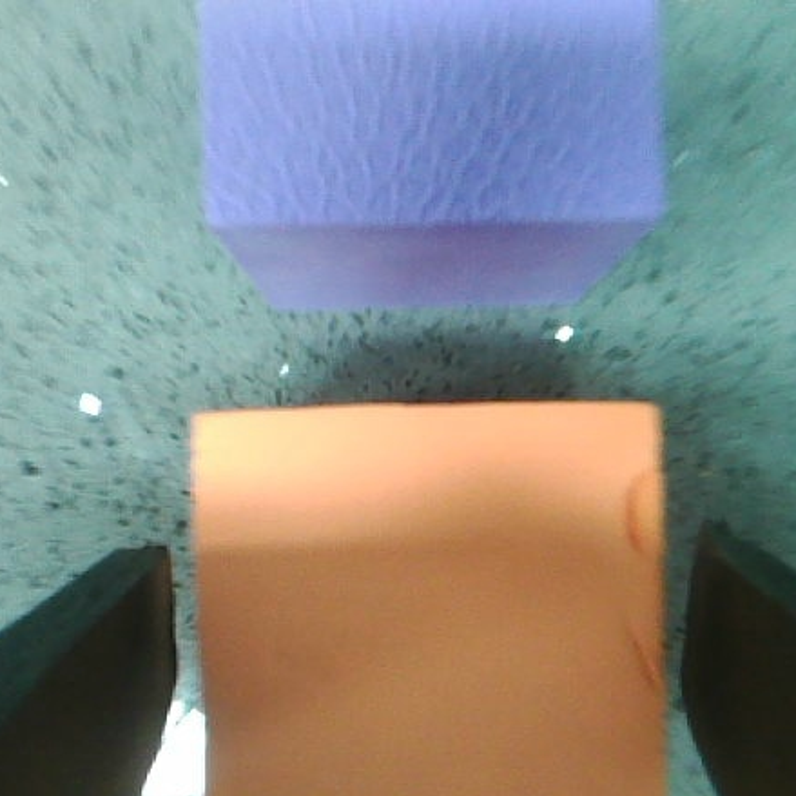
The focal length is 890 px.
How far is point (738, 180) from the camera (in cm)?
18.0
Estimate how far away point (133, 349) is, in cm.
17.6
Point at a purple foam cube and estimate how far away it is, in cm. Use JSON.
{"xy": [412, 153], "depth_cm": 11.9}
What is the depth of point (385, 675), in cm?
11.6
